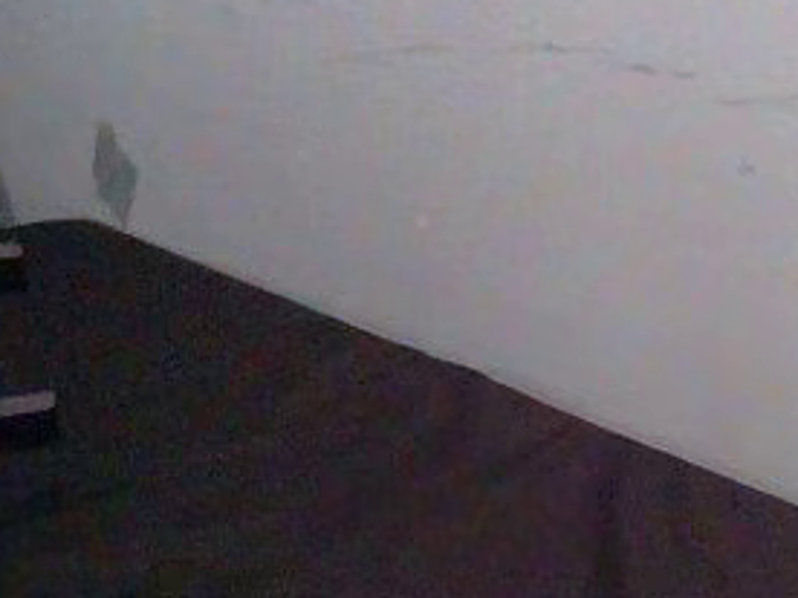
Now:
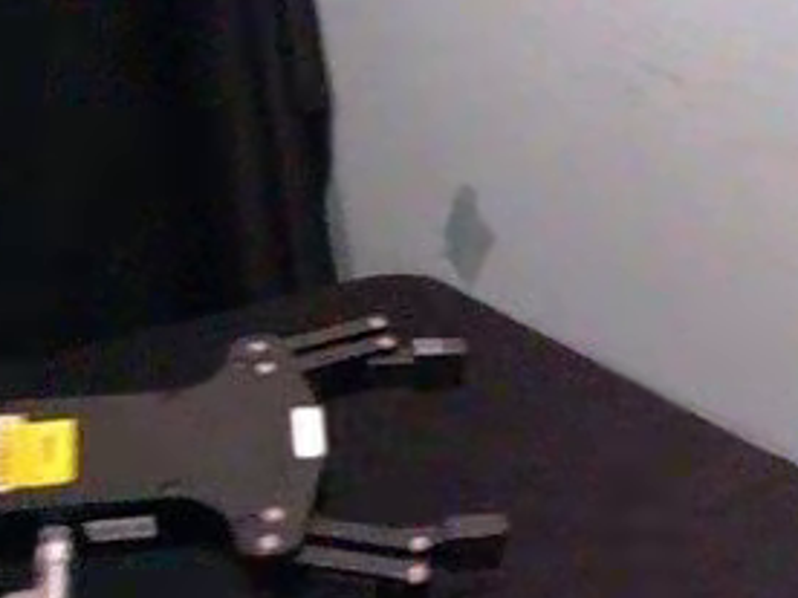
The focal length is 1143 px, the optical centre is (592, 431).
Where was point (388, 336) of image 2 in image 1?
out of view
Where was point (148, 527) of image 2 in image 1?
out of view
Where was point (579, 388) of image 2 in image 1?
[224, 307]
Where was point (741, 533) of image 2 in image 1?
[361, 416]
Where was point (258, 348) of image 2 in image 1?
out of view
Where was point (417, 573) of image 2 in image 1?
out of view
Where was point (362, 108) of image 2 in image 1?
out of view
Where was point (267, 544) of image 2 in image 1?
out of view
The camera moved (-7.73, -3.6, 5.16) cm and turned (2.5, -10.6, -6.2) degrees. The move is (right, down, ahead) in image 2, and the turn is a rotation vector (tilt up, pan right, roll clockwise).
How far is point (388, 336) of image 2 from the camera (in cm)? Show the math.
In image 1: out of view, so can't triangulate
Depth by eye: about 39.1 cm
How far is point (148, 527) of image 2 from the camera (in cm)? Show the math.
In image 1: out of view, so can't triangulate
Depth by eye: about 32.9 cm
